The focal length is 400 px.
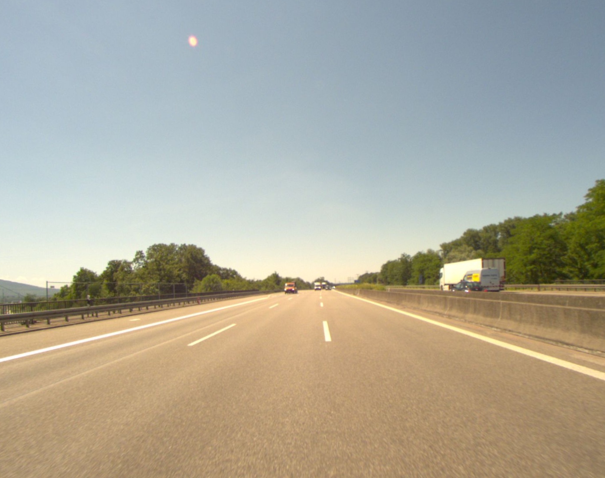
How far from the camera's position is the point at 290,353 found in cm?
938

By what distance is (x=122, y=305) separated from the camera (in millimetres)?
23673

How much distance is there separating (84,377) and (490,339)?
988 centimetres

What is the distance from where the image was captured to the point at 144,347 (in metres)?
10.9

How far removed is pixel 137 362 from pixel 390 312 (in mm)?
14851

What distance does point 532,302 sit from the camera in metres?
15.9

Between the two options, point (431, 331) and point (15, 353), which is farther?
point (431, 331)

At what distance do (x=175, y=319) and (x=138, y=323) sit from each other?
2.31 metres

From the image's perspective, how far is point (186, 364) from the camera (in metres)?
8.36

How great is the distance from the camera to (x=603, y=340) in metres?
7.37

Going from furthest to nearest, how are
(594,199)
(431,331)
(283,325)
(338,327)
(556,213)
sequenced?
1. (556,213)
2. (594,199)
3. (283,325)
4. (338,327)
5. (431,331)

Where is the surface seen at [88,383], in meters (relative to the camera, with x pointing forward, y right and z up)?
(6.88, -3.88, -2.62)

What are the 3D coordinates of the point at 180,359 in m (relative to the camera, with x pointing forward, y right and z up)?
(9.09, -2.90, -2.87)

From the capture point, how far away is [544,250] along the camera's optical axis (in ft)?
190

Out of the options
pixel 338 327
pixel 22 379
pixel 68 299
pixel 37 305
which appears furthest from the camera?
pixel 68 299

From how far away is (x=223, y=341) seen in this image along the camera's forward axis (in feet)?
38.8

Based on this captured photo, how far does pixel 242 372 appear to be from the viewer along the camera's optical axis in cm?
750

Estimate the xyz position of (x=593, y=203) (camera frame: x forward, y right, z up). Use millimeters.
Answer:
(48286, 34934, 3924)

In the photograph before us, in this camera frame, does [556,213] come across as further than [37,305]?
Yes

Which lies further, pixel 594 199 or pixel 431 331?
pixel 594 199

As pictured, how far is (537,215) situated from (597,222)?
14.2 m

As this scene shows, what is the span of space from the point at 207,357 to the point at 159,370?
4.67ft

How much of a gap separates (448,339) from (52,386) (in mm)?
9378
